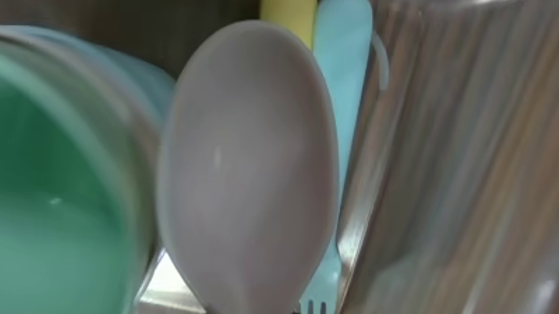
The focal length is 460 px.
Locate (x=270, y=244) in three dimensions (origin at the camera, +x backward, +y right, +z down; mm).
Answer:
(-85, -2, 17)

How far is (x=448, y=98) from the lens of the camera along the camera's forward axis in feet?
0.64

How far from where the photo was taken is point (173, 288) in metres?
0.22

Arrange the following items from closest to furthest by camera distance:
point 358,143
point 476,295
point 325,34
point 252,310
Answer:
point 252,310 < point 325,34 < point 358,143 < point 476,295

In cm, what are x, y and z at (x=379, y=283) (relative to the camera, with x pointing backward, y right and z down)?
(-22.2, 4.9, 6.2)

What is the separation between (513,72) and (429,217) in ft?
0.23

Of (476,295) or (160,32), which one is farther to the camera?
(476,295)

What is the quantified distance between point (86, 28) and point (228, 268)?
0.474 feet

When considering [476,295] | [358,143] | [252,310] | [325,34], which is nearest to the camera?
[252,310]

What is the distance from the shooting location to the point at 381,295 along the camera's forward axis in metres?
0.22

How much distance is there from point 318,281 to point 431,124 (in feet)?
0.29

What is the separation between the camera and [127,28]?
18.6 centimetres

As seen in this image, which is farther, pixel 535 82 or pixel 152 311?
pixel 152 311

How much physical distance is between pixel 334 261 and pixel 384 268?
25mm

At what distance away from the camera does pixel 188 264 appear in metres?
0.08

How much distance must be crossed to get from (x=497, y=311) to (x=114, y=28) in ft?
0.73

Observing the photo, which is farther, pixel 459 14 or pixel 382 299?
pixel 382 299

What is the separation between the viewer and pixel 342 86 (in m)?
0.18

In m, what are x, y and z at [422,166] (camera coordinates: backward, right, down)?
(-0.204, 0.062, 0.004)

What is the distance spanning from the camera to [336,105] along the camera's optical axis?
0.19 m

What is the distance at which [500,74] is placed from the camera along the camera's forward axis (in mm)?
192

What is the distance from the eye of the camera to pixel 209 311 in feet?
0.27

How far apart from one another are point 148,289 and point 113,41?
12.0 centimetres
